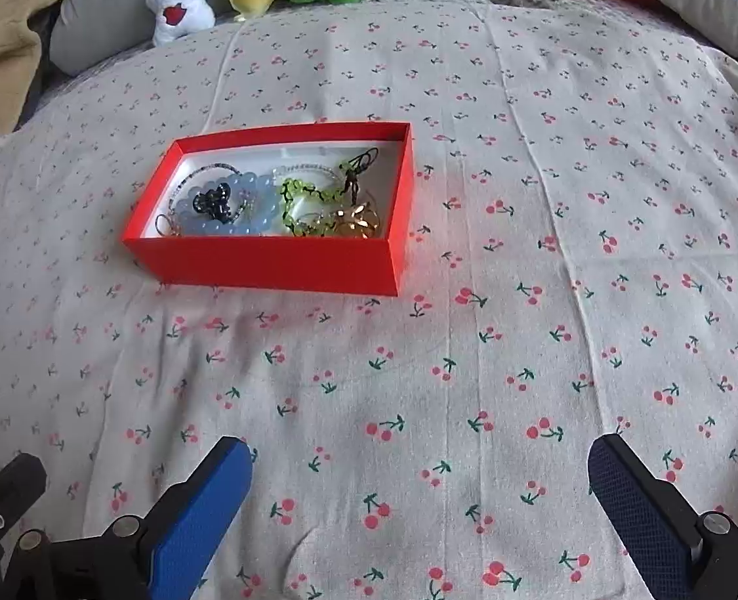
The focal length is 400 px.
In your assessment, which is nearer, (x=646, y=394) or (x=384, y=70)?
(x=646, y=394)

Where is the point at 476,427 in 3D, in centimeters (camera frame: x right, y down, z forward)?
(5.2, 6.2, 18.5)

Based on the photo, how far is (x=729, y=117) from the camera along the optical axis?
28.3 centimetres

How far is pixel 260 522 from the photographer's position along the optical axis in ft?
0.575

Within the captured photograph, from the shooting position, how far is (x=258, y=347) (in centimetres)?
22.8

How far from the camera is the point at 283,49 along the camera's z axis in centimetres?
37.9

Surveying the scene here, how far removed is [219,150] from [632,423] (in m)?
0.318

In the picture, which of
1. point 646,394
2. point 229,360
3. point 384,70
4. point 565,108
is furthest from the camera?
point 384,70

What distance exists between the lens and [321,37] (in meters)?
0.372

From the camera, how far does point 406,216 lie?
0.799 feet

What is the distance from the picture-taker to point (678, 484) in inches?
5.85

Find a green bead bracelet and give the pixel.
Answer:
(291, 195)

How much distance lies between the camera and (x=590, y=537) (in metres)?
0.144

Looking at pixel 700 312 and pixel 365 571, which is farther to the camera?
pixel 700 312

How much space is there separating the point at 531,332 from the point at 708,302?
0.450 ft

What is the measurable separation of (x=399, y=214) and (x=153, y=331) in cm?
17.9

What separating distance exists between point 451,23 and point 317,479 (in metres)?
0.454

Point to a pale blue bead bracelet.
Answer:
[236,220]

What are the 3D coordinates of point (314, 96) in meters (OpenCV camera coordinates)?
(-0.056, -0.191, 0.345)
